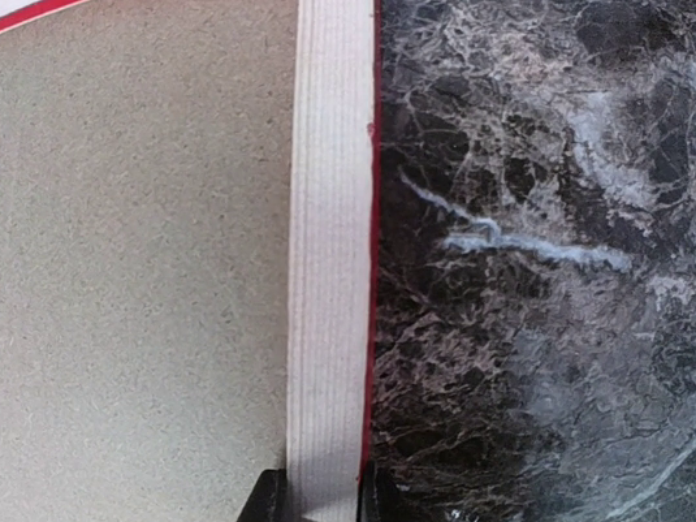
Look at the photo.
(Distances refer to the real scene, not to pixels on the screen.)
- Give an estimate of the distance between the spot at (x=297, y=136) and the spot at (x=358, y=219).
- About 2.3 cm, straight-line.
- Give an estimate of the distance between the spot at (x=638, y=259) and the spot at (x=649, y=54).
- About 5.4 cm, straight-line.
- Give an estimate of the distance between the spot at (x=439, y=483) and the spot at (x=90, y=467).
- About 10.2 cm, straight-line.
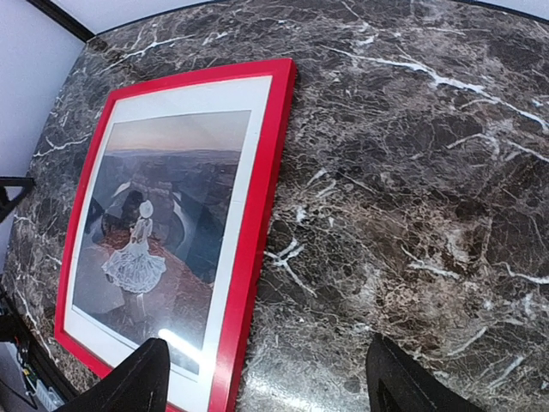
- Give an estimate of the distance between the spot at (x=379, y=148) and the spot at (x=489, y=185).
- About 11.4 cm, straight-line.
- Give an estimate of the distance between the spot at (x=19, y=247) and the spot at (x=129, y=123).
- About 44.2 cm, straight-line.
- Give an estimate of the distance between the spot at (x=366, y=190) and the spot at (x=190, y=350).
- About 24.1 cm, straight-line.
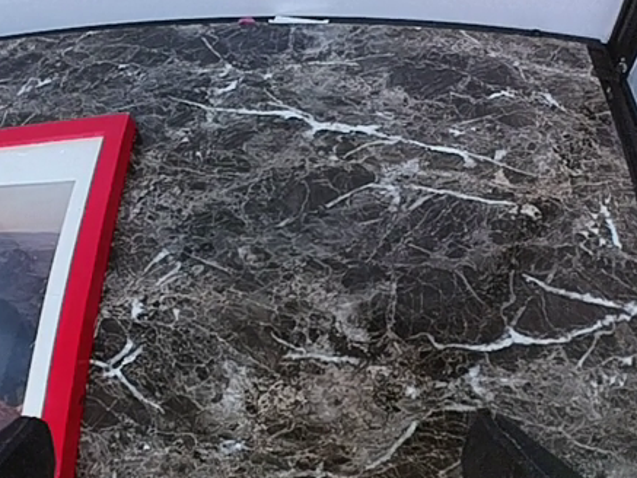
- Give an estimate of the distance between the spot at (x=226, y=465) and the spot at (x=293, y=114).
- About 28.6 cm, straight-line.
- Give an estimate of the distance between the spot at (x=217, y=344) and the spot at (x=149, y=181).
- About 15.5 cm, straight-line.
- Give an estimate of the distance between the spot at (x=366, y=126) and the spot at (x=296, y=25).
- About 15.7 cm, straight-line.
